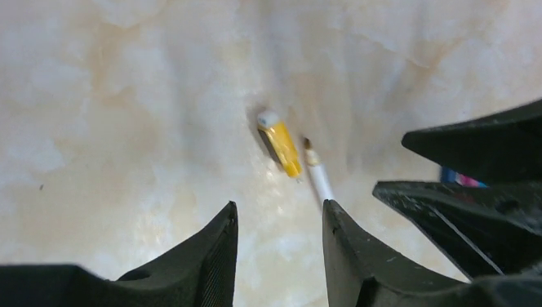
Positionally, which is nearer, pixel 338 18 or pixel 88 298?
pixel 88 298

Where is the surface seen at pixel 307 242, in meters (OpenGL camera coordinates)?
(0.024, -0.059, -0.231)

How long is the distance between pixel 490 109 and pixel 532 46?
6.8cm

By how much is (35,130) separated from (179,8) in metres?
0.084

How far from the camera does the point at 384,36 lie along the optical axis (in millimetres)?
222

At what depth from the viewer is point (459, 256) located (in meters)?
0.185

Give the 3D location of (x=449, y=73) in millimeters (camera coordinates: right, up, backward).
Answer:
(131, 59, -254)

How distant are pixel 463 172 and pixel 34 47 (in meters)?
0.234

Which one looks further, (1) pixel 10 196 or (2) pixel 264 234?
(2) pixel 264 234

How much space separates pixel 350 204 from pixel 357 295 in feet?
0.546

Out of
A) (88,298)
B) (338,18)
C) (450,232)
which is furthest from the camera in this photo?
(338,18)

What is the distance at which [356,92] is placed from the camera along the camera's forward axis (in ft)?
0.730

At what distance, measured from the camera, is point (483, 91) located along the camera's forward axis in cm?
27.4

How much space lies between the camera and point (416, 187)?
0.183 m

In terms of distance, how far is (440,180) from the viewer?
0.274 m

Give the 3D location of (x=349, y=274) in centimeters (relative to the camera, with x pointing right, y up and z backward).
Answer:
(2.0, -3.0, -8.6)

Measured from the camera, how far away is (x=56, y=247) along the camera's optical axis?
16.8 cm

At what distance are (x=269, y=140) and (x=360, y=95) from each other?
0.237 feet

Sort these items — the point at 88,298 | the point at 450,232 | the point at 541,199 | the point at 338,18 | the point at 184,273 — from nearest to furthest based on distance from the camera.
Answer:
the point at 88,298, the point at 184,273, the point at 541,199, the point at 450,232, the point at 338,18

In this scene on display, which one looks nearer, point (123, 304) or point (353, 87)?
point (123, 304)

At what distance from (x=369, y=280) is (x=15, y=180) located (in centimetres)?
15.8

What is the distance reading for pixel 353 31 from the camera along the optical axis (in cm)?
21.2

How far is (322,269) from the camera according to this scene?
0.242 m
